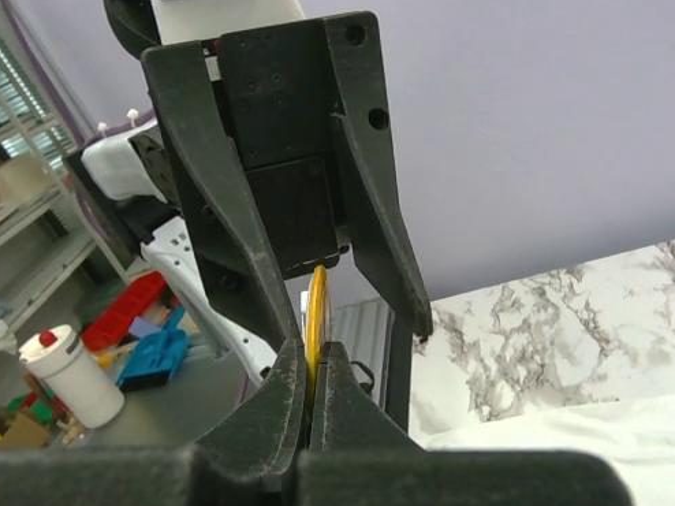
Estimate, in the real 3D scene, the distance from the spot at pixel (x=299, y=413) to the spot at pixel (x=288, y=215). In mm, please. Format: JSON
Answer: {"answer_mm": 142}
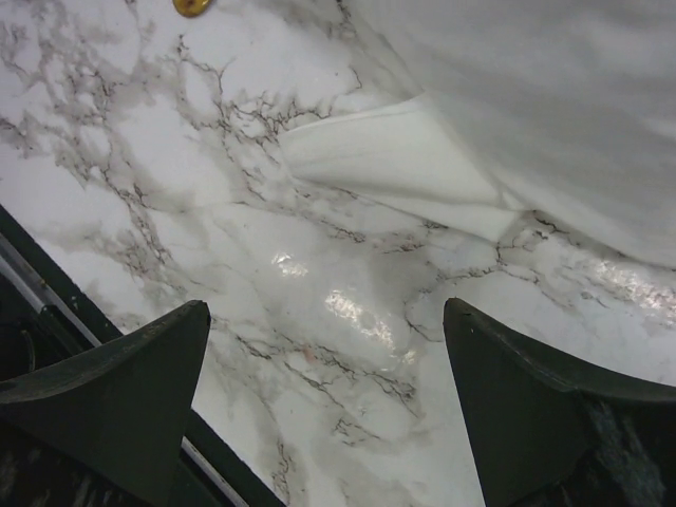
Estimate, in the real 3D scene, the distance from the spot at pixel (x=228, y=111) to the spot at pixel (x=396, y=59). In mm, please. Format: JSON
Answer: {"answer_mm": 124}
